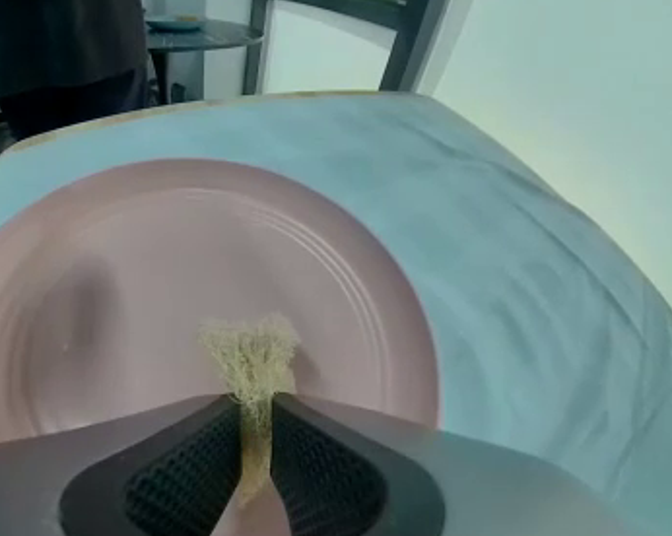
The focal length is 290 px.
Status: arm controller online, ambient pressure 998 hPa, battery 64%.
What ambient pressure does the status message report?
998 hPa

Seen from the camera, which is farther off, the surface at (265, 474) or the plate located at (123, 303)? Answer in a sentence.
Between the plate located at (123, 303) and the surface at (265, 474), the one that lies farther from the camera is the plate located at (123, 303).

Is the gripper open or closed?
The gripper is closed, pinching a pale, fibrous bundle between its fingertips.

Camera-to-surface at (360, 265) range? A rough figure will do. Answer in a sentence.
Looking through the camera, the surface at (360, 265) is about 19cm away.

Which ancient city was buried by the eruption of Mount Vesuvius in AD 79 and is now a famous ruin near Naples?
Pompeii

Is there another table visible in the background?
Yes, a small round table can be seen in the background.

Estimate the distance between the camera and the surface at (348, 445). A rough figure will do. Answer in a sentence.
Along the camera's viewing axis, the surface at (348, 445) is 7cm out.

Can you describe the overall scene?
A gripper with black textured fingertips holds a tuft of pale, stringy material over a large pink plate. The plate sits on a table covered with a wrinkled light blue cloth. In the background there is a dark-clothed figure, a small round table and a pale wall.

